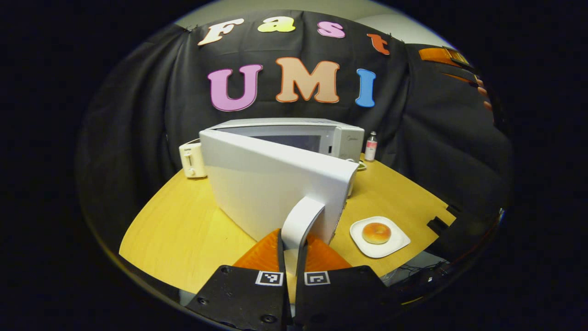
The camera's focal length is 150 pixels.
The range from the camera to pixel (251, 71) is 0.56 m.
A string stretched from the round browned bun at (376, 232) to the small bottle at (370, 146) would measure 0.59 m.
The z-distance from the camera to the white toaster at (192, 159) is 0.48 m.
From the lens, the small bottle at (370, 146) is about 0.71 m away.
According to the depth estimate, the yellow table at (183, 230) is 0.27 m from the camera.
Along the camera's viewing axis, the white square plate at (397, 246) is 0.22 m out.
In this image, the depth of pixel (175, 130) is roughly 0.61 m.
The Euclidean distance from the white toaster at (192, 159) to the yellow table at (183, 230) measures 0.33 m.
